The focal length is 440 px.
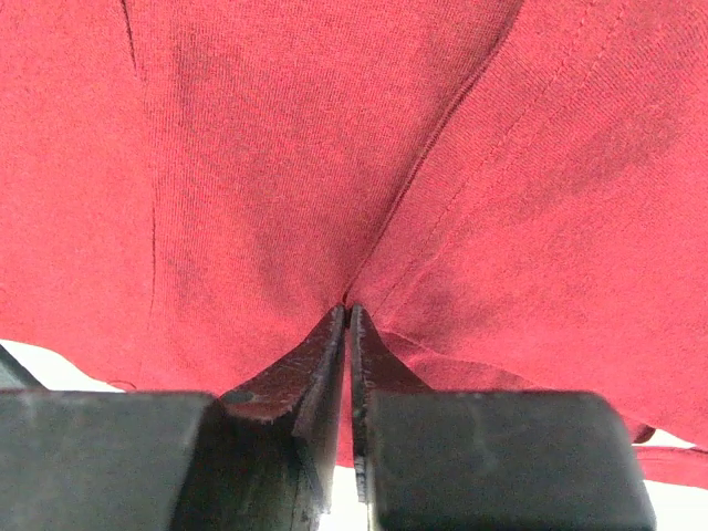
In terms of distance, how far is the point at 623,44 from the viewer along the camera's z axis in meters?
0.103

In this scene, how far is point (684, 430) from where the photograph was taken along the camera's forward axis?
185 millimetres

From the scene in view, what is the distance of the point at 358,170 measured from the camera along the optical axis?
124 mm

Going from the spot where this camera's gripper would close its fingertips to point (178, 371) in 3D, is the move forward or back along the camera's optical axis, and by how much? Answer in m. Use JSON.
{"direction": "forward", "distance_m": 0.019}

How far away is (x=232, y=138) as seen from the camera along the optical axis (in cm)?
11.9

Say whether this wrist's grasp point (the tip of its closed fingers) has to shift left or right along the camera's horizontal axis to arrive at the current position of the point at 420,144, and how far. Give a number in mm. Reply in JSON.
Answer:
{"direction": "right", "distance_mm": 21}

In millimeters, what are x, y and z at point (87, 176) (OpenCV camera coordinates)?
(-80, -25, 126)

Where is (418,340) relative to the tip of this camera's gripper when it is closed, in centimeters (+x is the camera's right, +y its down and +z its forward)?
(2.5, 0.9, 0.8)

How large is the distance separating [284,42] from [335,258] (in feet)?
0.210

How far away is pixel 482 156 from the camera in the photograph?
12.0 cm

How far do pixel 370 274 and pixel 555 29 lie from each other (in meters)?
0.084

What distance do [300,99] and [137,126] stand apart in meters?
0.045

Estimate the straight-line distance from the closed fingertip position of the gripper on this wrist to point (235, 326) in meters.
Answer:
0.042

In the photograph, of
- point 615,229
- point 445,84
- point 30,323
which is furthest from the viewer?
point 30,323

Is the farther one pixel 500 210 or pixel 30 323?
pixel 30 323

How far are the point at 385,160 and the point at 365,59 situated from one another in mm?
27

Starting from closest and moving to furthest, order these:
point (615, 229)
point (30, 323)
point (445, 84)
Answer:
point (445, 84) < point (615, 229) < point (30, 323)

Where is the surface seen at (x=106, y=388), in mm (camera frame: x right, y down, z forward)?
(-107, 52, 180)

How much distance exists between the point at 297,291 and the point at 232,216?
3.4 centimetres

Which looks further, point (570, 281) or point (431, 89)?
point (570, 281)

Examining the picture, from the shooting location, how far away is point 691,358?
0.162 metres

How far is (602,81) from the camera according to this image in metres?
0.108

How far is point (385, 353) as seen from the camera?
0.332 feet

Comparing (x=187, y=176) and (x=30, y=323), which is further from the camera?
(x=30, y=323)

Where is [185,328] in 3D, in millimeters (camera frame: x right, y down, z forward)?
(-64, 23, 157)

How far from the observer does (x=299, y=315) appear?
0.154m
